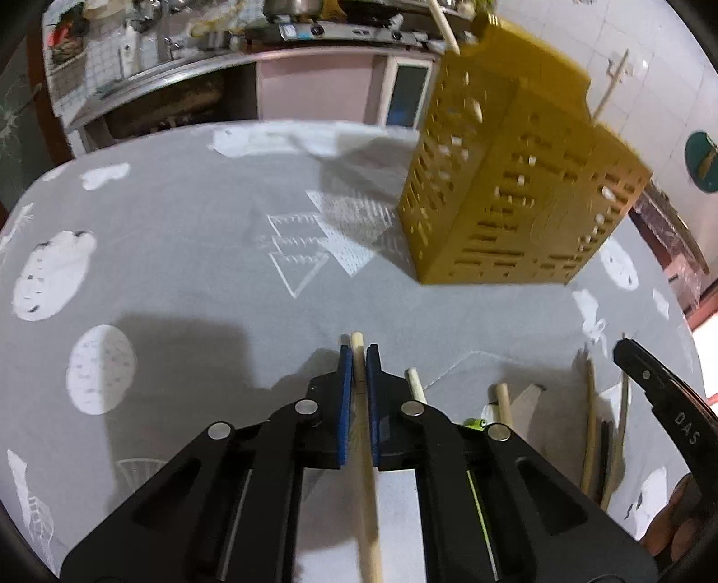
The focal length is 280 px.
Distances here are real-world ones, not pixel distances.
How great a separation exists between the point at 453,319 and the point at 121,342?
0.199 m

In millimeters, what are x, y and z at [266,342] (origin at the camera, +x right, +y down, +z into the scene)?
(-47, 26, 135)

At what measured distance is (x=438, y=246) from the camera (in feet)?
0.485

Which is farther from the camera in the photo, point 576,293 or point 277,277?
point 576,293

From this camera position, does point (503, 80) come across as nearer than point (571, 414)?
Yes

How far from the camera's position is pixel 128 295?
131mm

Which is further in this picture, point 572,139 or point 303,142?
point 303,142

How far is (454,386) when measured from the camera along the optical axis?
0.137 metres

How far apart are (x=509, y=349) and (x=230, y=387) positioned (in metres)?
0.159

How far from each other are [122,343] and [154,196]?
0.427ft

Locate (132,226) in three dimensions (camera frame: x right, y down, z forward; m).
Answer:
(-0.175, -0.049, 0.158)

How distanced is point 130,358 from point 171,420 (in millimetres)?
45

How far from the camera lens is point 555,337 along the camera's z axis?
163 millimetres

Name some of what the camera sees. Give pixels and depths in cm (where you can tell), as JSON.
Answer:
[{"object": "yellow holder", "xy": [516, 196], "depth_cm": 11.5}, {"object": "chopstick", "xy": [365, 449]}, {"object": "table", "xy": [178, 277], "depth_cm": 14.5}]

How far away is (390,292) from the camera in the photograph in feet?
0.535

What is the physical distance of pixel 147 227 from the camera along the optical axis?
0.160m

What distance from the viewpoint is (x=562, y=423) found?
0.128m

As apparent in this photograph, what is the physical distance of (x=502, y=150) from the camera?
0.308 ft
